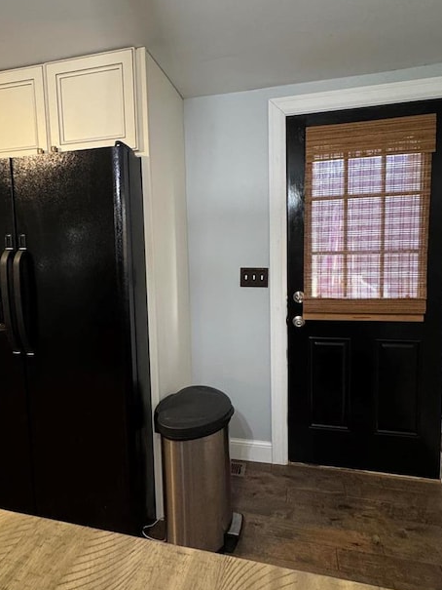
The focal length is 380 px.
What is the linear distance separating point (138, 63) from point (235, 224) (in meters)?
1.05

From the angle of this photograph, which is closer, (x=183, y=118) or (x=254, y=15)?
(x=254, y=15)

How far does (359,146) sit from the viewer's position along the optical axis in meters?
2.19

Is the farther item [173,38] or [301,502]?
[301,502]

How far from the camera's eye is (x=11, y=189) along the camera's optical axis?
1619 mm

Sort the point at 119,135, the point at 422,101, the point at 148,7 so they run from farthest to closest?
the point at 422,101 > the point at 119,135 > the point at 148,7

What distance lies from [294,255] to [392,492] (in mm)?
1457

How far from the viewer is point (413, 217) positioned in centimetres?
219

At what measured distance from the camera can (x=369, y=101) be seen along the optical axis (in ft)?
7.06

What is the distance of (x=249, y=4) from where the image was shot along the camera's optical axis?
146cm

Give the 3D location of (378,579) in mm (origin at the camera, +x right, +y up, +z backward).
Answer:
(649, -1184, -1672)

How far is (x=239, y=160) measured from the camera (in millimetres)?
2324

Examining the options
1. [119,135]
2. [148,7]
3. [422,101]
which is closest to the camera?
[148,7]

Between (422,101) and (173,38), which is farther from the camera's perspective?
(422,101)

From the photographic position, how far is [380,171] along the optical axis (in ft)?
7.18

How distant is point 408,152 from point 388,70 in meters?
0.46

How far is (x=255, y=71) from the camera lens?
2036 mm

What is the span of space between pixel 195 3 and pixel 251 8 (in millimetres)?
233

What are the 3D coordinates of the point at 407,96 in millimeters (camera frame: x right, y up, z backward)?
(1013, 1091, -2107)

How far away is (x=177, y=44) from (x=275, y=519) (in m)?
2.39

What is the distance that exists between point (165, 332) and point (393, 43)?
1800 millimetres

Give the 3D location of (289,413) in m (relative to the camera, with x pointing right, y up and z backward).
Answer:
(0.43, -0.75, -2.49)

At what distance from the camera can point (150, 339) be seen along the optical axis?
6.03ft
